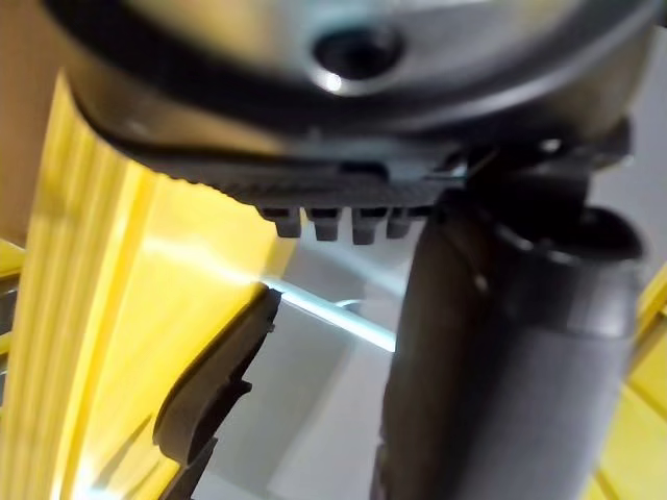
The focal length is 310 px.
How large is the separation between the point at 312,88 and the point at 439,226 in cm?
3.3

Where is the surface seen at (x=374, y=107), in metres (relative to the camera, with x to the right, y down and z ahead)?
(0.004, -0.023, 0.045)

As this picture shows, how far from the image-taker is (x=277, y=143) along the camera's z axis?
0.050 meters

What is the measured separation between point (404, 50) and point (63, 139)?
0.146 metres

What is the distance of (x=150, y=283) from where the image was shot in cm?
18.3

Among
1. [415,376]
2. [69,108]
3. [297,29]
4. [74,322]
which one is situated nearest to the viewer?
[297,29]

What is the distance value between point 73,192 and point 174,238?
0.182 ft

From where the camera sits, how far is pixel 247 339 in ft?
1.357

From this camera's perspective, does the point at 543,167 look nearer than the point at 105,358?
Yes

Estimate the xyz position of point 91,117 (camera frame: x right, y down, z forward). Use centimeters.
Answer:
(-4.4, -2.6, 5.3)

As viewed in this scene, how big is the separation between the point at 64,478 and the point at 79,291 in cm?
16.2

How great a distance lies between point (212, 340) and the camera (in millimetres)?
380

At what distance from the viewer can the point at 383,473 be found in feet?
0.273

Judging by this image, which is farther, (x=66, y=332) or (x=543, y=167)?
(x=66, y=332)

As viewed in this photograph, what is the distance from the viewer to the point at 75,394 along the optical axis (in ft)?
0.589

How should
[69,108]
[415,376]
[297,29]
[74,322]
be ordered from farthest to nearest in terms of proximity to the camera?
[74,322]
[69,108]
[415,376]
[297,29]

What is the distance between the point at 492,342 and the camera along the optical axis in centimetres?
4.9

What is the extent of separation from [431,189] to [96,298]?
165mm

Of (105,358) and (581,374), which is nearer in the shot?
(581,374)

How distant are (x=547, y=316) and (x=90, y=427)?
0.862 feet

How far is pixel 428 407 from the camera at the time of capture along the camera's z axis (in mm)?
62

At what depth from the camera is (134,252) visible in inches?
6.10

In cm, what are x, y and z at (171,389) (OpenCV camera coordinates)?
(-17.7, 12.3, 31.3)
